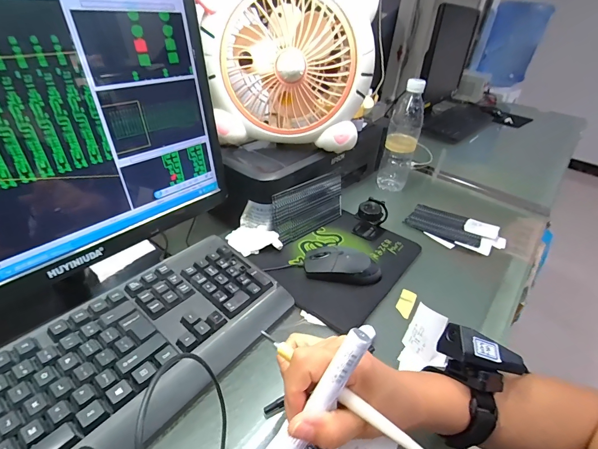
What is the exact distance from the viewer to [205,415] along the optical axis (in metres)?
0.311

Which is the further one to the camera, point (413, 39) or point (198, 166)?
point (413, 39)

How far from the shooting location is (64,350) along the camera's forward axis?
31.0cm

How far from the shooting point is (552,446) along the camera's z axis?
284 millimetres

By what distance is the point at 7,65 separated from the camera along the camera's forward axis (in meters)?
0.275

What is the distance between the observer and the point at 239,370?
35.0 centimetres

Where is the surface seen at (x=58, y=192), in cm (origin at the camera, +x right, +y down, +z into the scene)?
(-42.2, -5.6, 56.4)

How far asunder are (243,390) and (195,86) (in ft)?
1.200

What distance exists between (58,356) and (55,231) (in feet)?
1.163

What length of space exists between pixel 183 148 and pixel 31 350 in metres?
0.271

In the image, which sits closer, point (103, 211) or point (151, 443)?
point (151, 443)

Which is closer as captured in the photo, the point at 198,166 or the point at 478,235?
the point at 198,166

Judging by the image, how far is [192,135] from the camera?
434mm

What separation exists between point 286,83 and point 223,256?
10.43 inches

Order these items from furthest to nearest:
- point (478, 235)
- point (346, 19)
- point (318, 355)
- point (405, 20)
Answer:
point (405, 20) → point (478, 235) → point (346, 19) → point (318, 355)

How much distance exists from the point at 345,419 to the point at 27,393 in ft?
0.898

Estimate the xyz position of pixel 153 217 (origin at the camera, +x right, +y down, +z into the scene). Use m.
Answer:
(-0.190, -0.010, 0.420)

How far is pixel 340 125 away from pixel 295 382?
415 millimetres

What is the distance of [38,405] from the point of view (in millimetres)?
273

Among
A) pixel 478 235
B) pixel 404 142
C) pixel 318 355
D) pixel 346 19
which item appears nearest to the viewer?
pixel 318 355

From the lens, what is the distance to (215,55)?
448 mm

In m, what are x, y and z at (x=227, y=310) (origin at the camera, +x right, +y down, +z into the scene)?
(-0.084, 0.101, 0.377)

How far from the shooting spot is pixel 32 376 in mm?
288
